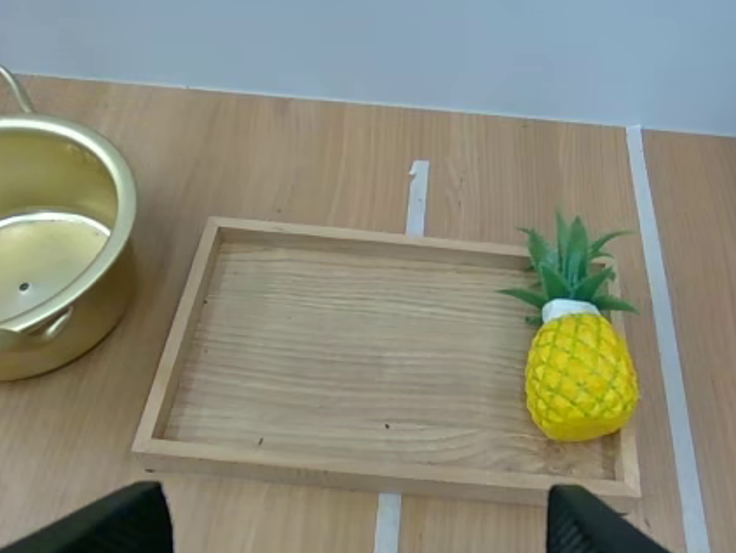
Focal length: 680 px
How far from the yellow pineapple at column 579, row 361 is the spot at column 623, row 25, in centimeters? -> Around 26.4cm
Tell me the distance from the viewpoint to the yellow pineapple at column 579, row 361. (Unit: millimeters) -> Around 326mm
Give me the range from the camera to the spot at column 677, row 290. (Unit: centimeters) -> Around 43.1cm
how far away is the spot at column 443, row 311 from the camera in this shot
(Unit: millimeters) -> Around 414mm
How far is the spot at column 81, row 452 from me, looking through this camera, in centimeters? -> Around 37.4cm
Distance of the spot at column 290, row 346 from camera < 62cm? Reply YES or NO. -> YES
